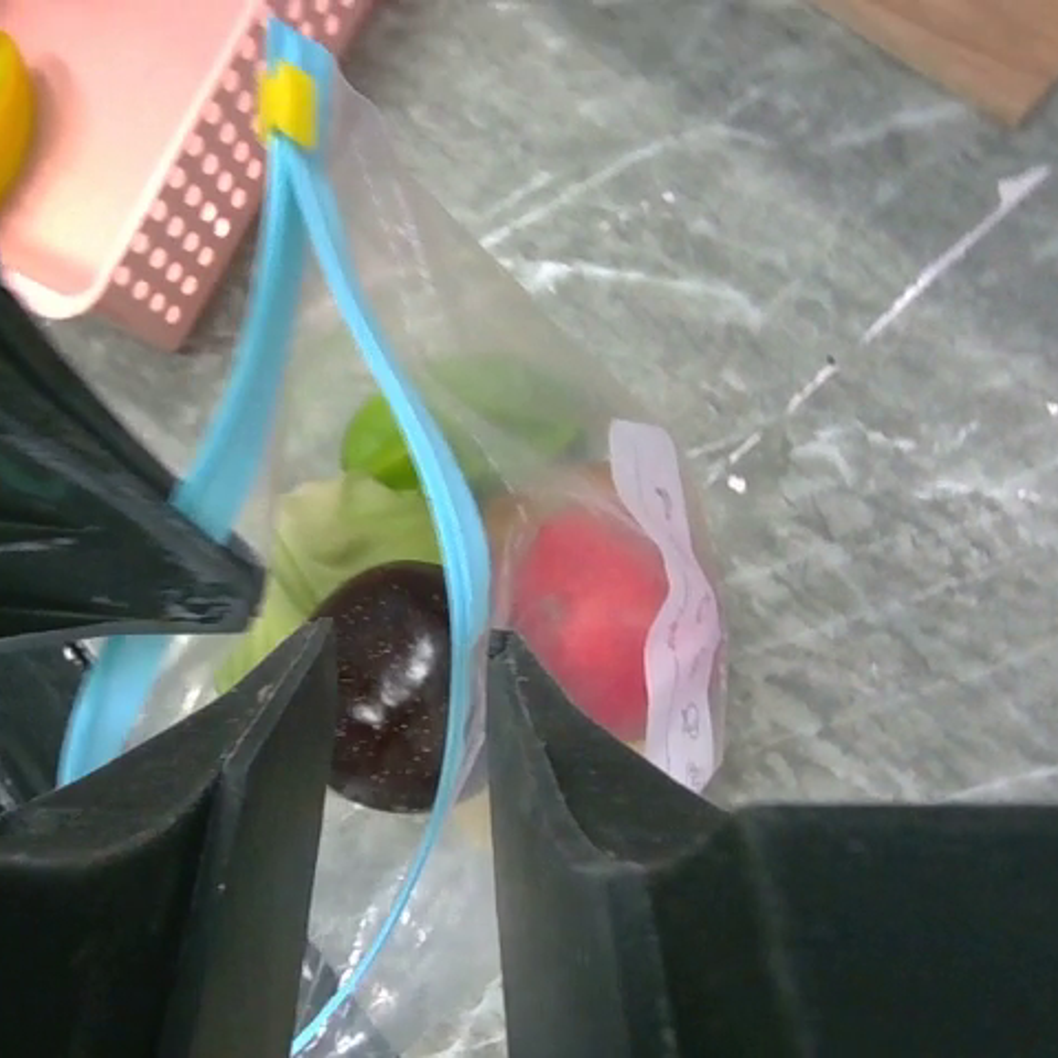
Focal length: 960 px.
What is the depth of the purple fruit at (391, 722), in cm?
23.7
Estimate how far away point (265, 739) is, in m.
0.096
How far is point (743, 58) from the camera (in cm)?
40.9
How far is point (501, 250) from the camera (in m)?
0.419
